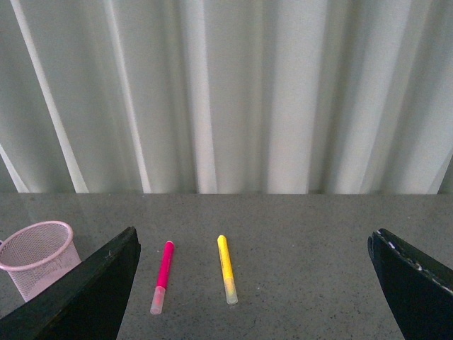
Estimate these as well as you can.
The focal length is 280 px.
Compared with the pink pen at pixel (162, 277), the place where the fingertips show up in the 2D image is higher.
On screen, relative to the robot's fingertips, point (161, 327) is lower.
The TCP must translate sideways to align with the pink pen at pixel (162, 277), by 4.2 inches to the left.
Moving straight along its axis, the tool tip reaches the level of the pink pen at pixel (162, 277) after 8.5 inches.
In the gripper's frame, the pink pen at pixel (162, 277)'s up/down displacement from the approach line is 11.1 inches down.
